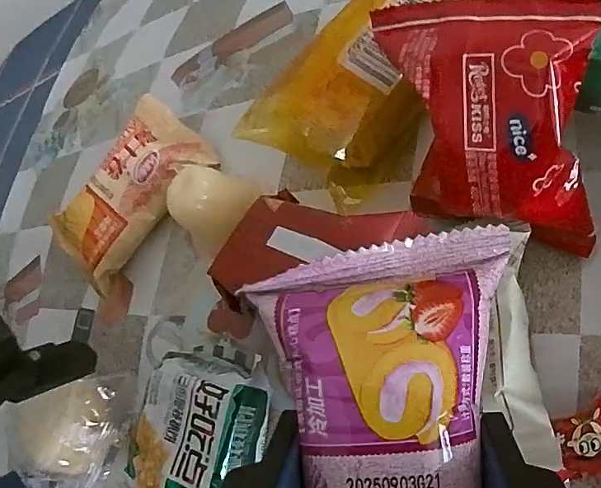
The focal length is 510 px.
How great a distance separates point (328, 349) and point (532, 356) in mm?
86

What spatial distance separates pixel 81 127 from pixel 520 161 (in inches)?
13.98

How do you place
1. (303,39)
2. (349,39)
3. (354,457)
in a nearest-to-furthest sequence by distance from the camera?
(354,457) → (349,39) → (303,39)

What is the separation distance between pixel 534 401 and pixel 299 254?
3.50 inches

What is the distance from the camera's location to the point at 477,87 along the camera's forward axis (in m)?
0.130

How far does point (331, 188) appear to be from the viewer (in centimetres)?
21.7

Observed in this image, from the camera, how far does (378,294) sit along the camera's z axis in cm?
10.8

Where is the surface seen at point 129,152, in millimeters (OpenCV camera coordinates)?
(-90, -48, 251)

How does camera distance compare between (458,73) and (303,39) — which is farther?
(303,39)

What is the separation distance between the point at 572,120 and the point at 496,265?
0.325ft

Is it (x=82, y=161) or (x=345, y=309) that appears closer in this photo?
(x=345, y=309)

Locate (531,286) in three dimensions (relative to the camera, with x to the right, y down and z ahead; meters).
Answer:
(0.078, 0.014, 0.160)

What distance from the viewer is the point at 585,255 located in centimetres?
15.0

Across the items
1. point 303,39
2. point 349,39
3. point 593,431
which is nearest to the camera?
point 593,431

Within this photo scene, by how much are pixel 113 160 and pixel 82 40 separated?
1.013 ft

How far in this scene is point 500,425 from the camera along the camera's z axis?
0.097m

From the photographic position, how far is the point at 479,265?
11.2 centimetres

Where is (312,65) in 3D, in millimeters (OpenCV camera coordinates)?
(3, -70, 191)

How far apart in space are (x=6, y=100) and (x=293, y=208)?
21.84 inches

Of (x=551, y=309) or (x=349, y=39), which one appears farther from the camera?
(x=349, y=39)

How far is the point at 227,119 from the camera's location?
27.7 cm

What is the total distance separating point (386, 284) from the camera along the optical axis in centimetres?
11.0

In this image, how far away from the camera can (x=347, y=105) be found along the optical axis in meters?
0.185
